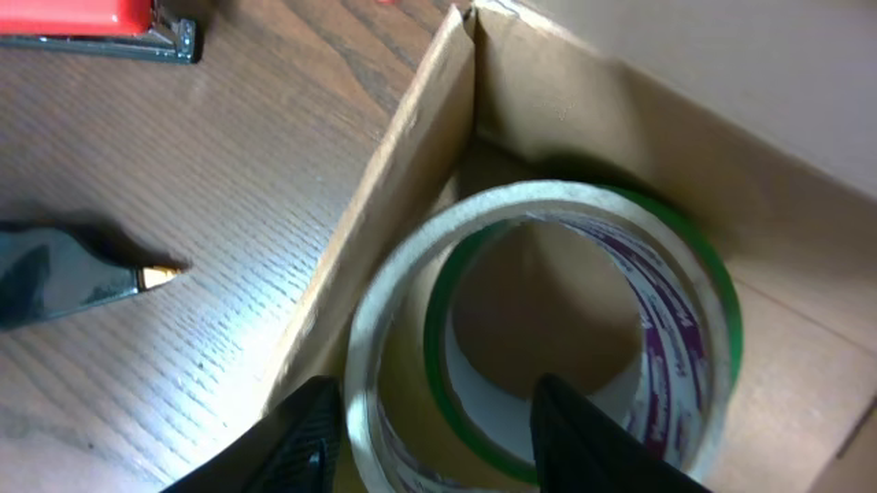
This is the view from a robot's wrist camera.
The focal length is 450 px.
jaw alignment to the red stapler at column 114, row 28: 0.10 m to the left, 0.08 m up
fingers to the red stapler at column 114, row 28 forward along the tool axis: 0.09 m
